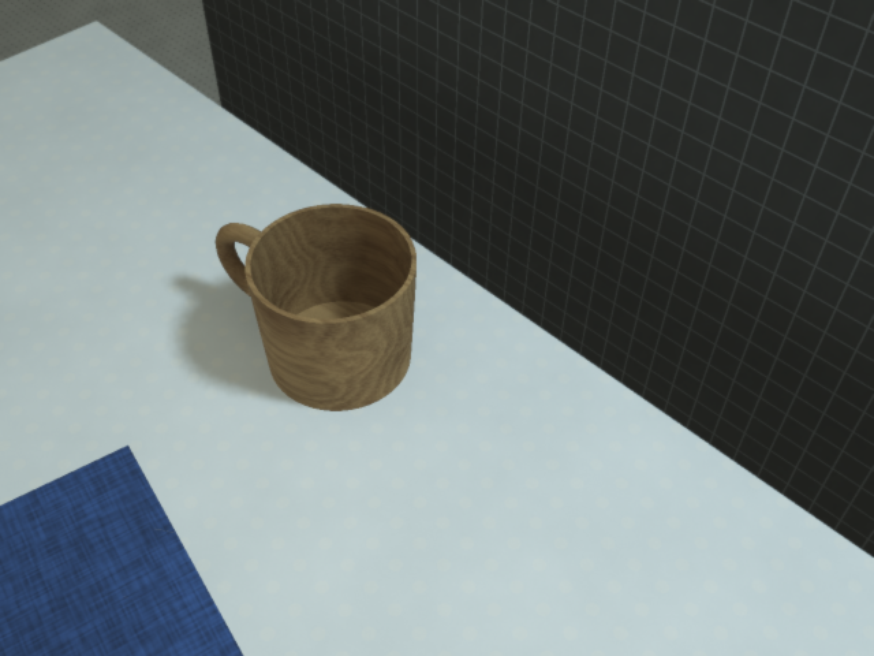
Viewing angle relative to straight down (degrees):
42
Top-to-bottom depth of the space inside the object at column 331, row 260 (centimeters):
6.5
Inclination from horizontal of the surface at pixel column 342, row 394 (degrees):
87
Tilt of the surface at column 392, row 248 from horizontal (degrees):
88
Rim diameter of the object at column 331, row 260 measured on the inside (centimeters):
7.6
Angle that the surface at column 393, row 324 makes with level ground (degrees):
87
